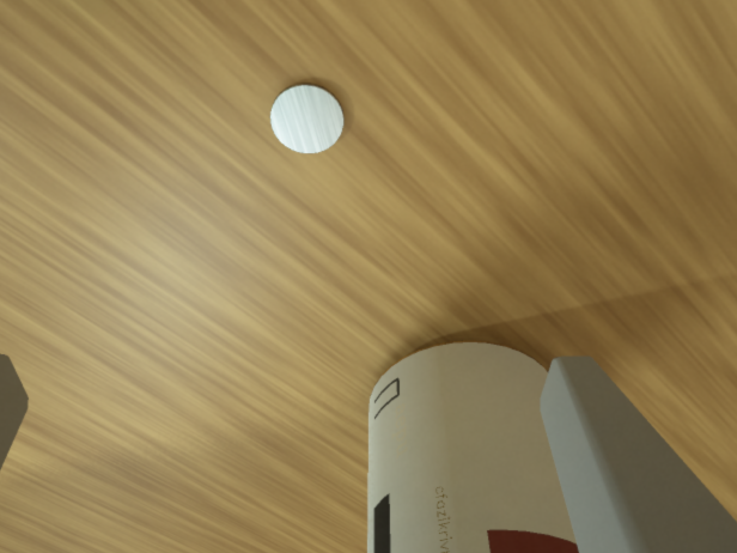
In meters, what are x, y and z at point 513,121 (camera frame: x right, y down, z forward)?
(0.042, -0.044, 0.180)

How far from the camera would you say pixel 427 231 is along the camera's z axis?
0.671ft

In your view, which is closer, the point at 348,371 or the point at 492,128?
the point at 492,128

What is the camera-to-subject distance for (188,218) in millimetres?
202

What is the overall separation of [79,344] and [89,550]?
16.1 cm

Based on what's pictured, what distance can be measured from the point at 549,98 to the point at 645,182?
4.3 centimetres

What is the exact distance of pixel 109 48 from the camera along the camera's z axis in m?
0.167

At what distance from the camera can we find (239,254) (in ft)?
0.692

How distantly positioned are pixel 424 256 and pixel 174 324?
97 millimetres

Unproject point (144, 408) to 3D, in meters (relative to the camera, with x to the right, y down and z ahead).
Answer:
(-0.094, 0.056, 0.263)

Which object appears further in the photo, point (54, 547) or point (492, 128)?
point (54, 547)

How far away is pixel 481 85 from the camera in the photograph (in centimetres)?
17.4

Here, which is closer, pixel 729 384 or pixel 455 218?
pixel 455 218

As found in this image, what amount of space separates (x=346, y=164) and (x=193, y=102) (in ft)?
0.157

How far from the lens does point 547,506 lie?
0.182 m

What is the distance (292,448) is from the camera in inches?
10.96

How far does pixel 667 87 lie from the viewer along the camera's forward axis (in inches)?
6.84

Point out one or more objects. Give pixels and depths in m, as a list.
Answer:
- can [466, 473]: 0.188 m
- coin [306, 117]: 0.178 m
